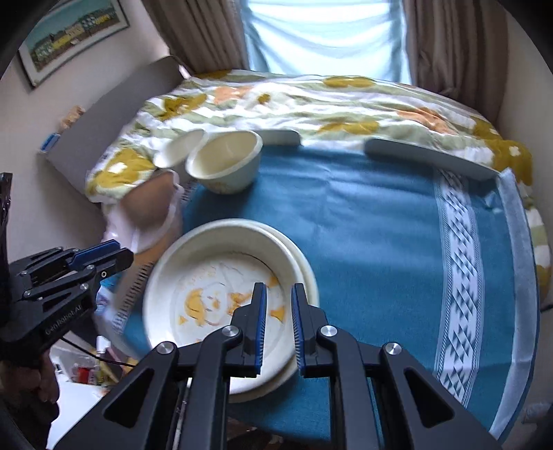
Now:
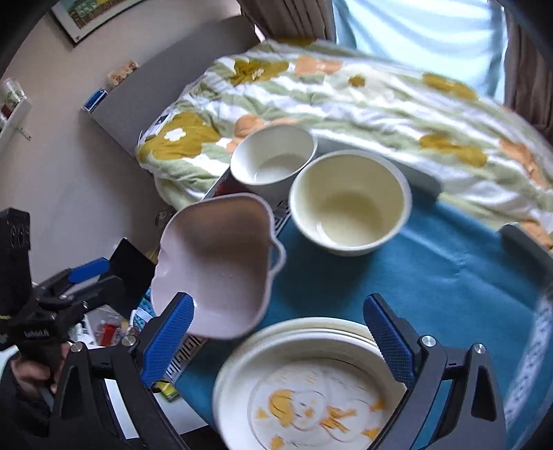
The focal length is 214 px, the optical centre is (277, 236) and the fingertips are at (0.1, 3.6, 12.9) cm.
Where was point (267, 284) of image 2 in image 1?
[169, 209]
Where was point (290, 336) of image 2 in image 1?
[189, 236]
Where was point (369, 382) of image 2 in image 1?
[258, 263]
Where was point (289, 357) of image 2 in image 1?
[193, 259]
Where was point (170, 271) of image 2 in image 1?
[116, 238]
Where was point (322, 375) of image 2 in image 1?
[219, 267]
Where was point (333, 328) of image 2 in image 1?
[217, 221]
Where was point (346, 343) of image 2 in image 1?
[227, 228]
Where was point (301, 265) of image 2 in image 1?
[207, 210]
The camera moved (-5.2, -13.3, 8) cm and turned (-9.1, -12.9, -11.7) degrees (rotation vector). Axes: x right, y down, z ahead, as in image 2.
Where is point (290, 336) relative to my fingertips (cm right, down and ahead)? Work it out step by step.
In image 1: (189, 236)
Lens distortion: too large to triangulate
Depth ≈ 16.3 cm
Right of the camera ≈ 1.1 cm
Down from the camera ≈ 8.4 cm
From the fingertips = (right, down, depth) - fingertips = (1.1, 8.4, 16.3) - (0.1, 3.6, 12.9) = (1.0, 4.8, 3.4) cm
Between the fingers? no
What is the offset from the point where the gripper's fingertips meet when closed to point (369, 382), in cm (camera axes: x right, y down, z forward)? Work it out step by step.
In image 1: (258, 263)
Lens distortion: too large to triangulate
Depth ≈ 14.3 cm
Right of the camera ≈ 8.2 cm
Down from the camera ≈ 13.0 cm
From the fingertips = (right, down, depth) - fingertips = (8.2, 13.0, 14.3) - (0.1, 3.6, 12.9) = (8.1, 9.4, 1.4) cm
Between the fingers? no
